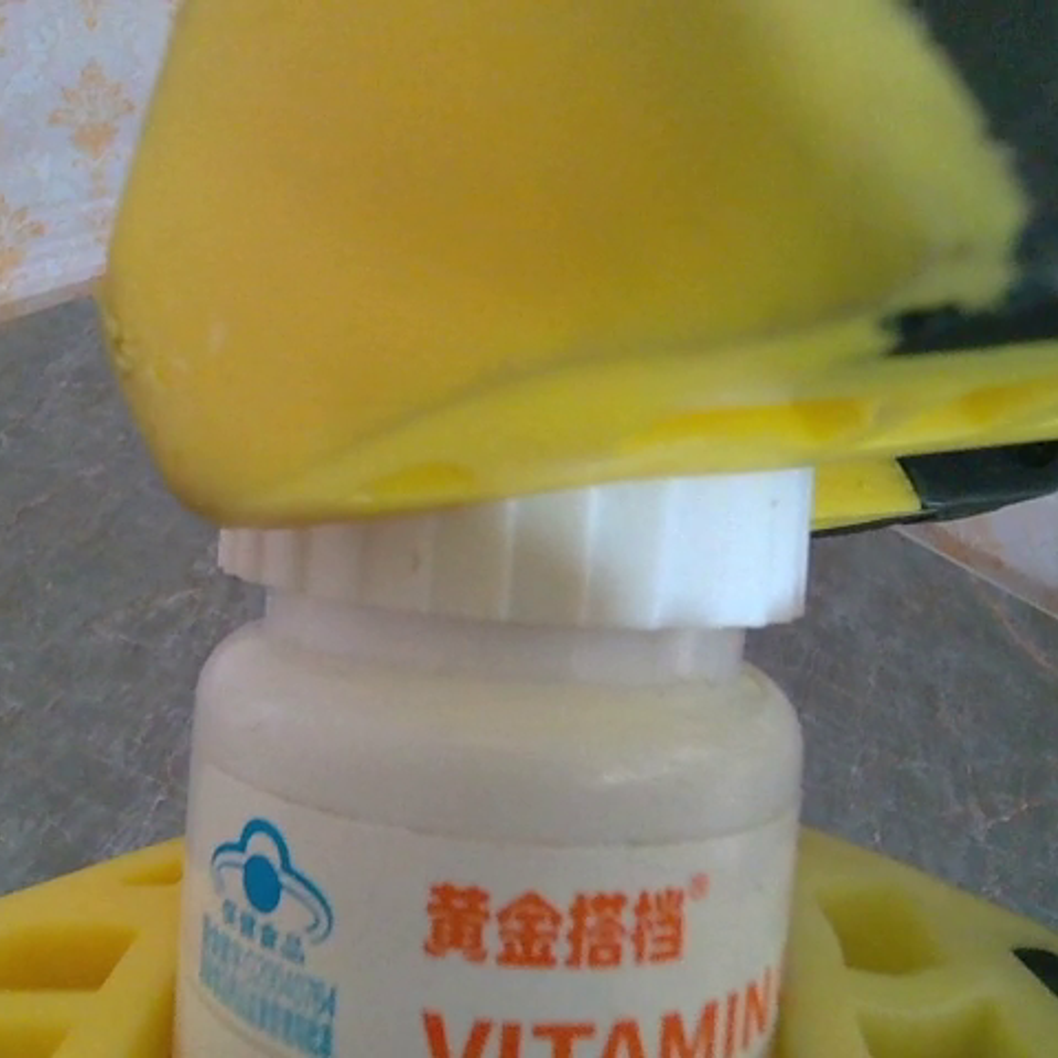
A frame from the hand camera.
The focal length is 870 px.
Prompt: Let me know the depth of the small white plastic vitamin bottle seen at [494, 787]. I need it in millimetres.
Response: About 51 mm.

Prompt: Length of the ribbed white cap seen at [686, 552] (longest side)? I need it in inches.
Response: About 1.5 in.

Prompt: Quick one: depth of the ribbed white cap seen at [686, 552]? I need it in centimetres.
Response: About 5.4 cm.

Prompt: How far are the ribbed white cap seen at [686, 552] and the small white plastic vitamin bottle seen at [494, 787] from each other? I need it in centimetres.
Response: About 1.9 cm.

